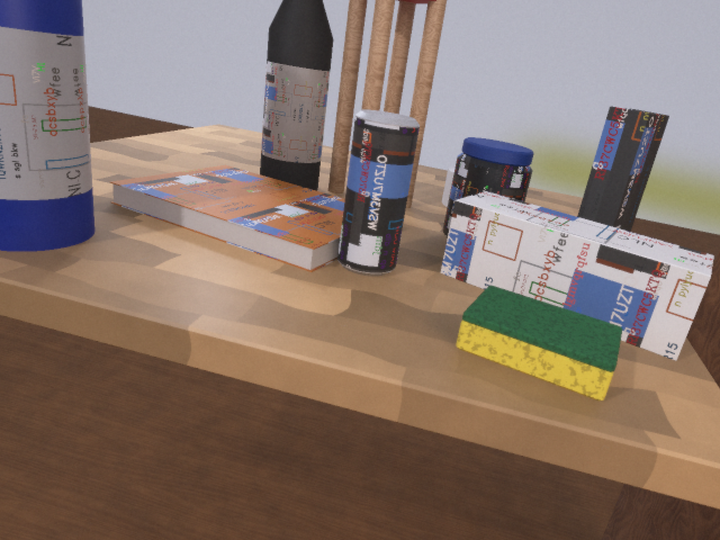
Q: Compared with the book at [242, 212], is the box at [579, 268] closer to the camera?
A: yes
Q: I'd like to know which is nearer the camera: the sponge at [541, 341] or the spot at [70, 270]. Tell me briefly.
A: The nearer one is the sponge at [541, 341].
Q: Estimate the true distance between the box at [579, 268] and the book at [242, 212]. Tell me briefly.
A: My estimate is 306 mm.
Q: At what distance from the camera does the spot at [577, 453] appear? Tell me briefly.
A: About 296 mm.
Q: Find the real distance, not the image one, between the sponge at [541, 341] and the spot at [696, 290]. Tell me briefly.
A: ~137 mm
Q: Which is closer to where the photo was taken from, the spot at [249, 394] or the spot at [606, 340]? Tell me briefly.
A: The spot at [606, 340] is closest.
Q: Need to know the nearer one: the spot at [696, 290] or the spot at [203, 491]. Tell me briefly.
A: The spot at [696, 290], by the look of it.
